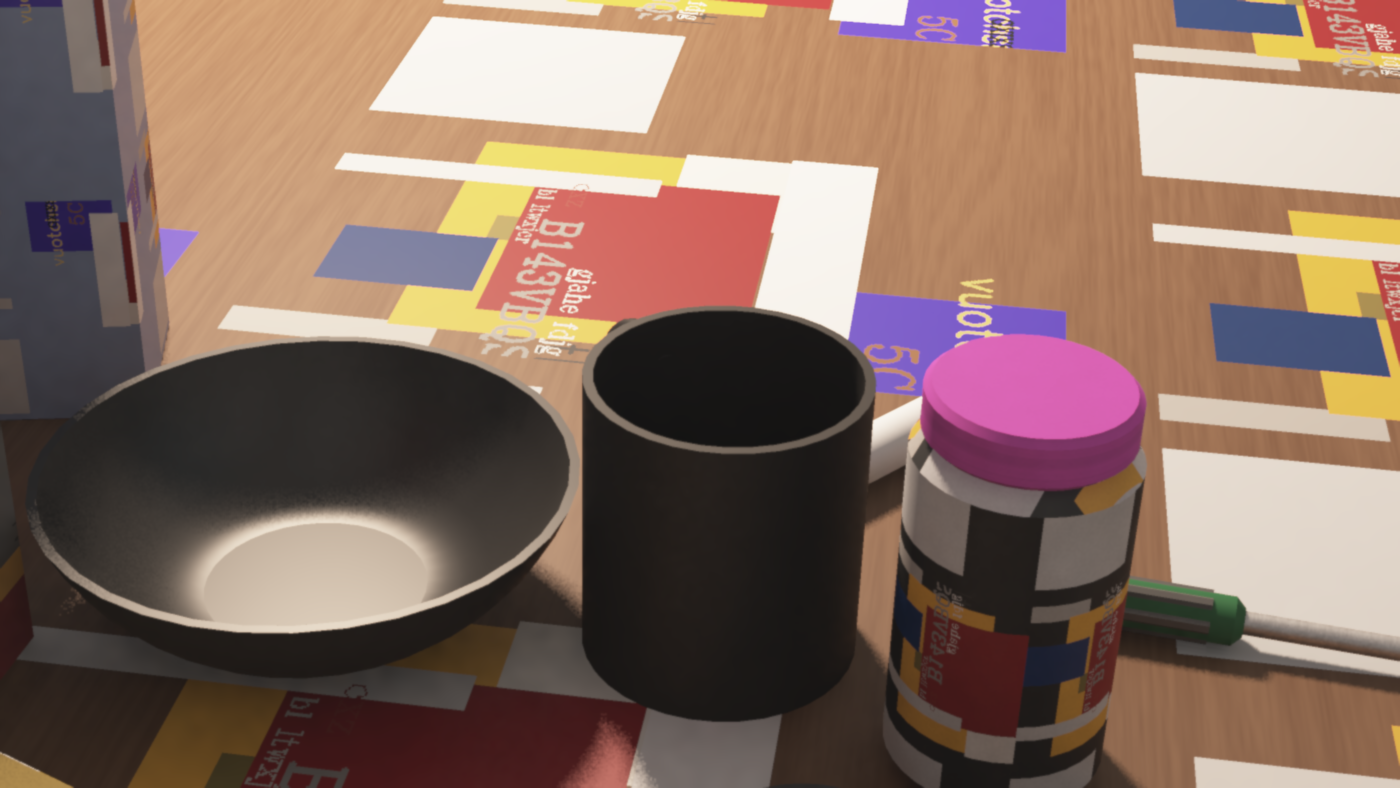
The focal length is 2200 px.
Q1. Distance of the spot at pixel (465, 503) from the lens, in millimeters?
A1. 692 mm.

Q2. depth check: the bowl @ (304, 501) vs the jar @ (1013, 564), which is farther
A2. The bowl.

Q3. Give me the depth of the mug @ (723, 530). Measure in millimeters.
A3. 590 mm.

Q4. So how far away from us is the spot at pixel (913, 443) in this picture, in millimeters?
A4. 564 mm.

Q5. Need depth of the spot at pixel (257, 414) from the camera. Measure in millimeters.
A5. 709 mm.

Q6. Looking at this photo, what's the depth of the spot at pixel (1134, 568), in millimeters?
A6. 695 mm.

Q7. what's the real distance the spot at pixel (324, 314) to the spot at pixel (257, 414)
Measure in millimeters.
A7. 119 mm.

